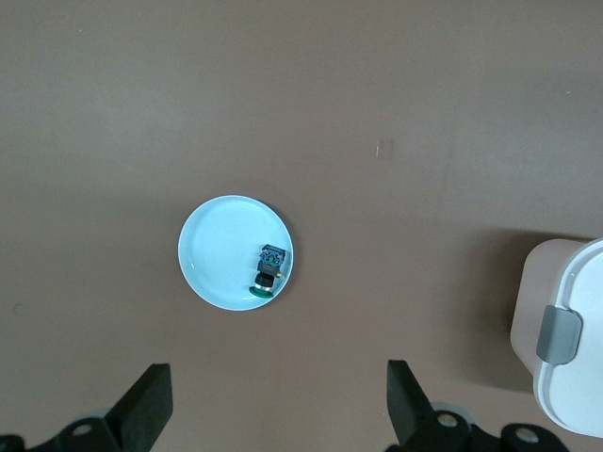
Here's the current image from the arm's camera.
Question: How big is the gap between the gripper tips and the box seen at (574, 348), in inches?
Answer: About 16.4 inches.

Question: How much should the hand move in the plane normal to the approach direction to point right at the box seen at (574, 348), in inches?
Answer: 12.7 inches right and 3.8 inches down.

